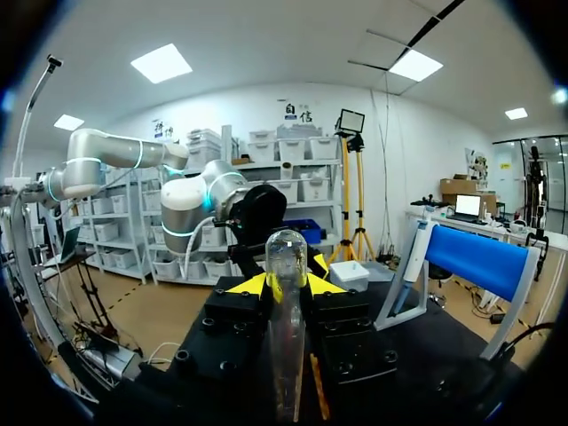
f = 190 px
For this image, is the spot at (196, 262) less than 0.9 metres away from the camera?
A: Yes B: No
B
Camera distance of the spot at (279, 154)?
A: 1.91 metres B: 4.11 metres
A
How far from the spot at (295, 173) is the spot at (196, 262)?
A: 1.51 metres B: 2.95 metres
A
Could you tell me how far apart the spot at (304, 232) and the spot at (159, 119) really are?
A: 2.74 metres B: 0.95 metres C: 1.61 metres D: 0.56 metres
A
